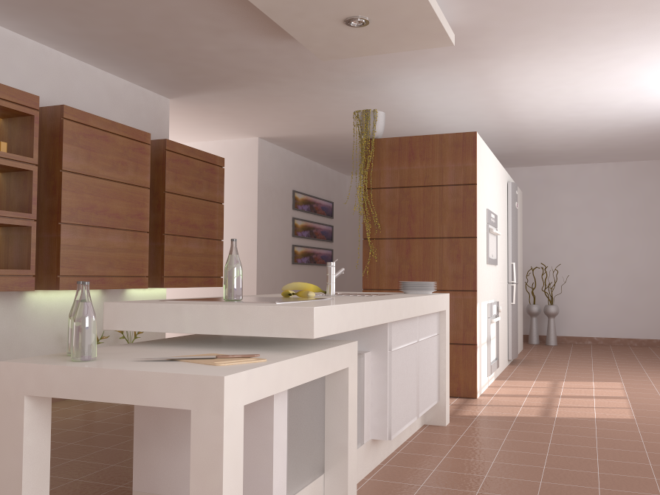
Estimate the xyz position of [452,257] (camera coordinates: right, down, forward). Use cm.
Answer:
(93, 7, 493)

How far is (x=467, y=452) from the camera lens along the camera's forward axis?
3.33 meters

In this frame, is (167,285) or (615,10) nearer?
(615,10)

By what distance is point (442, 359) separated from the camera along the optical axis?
3.95 m

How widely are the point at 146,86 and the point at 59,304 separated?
201 centimetres

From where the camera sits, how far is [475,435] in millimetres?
3692

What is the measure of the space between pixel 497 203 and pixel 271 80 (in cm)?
232

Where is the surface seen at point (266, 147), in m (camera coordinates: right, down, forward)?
(-0.75, -1.17, 7.72)

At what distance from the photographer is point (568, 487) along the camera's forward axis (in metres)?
2.77

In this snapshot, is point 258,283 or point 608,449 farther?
point 258,283

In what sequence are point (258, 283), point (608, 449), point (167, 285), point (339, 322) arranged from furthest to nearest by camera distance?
point (258, 283)
point (167, 285)
point (608, 449)
point (339, 322)

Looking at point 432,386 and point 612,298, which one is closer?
point 432,386

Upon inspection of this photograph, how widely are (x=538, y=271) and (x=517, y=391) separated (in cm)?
438

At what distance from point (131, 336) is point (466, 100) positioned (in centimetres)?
357

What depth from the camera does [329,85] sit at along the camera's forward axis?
18.0 feet

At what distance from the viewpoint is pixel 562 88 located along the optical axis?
5.49 meters

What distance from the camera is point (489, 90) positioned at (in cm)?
556

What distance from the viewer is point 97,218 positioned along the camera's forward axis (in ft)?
14.9

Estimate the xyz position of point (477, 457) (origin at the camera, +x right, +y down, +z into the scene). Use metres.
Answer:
(0.74, 1.05, 3.25)

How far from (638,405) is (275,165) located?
489 cm

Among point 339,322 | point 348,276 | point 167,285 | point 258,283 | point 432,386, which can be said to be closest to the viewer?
point 339,322

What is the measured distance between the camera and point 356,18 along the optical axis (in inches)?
145

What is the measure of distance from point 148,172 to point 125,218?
1.51ft
